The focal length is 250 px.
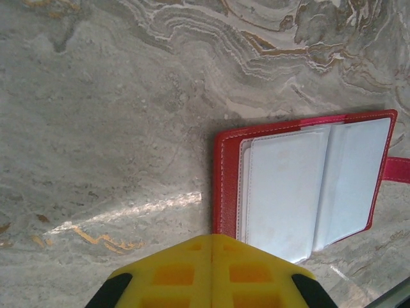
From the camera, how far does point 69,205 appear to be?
0.099 m

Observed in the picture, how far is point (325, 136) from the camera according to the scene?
0.155 meters

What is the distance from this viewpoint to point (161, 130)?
0.110 m

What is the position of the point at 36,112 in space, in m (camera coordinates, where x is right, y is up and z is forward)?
(-0.059, 0.015, 0.086)

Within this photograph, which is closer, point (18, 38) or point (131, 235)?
point (18, 38)

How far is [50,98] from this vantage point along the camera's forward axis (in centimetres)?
8.7

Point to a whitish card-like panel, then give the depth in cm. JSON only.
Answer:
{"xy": [282, 186], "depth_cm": 14.6}

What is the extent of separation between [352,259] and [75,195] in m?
0.247

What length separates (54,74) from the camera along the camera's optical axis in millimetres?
85

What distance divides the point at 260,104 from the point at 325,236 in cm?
11.8

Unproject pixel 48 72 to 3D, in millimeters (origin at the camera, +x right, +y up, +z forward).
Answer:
(-54, 28, 84)

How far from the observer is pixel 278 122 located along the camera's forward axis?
0.136m

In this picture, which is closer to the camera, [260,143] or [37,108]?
[37,108]

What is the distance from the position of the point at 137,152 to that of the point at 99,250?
4.7 centimetres

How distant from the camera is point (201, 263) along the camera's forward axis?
0.223ft

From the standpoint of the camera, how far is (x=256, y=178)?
0.444ft

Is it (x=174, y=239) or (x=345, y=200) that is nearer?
(x=174, y=239)
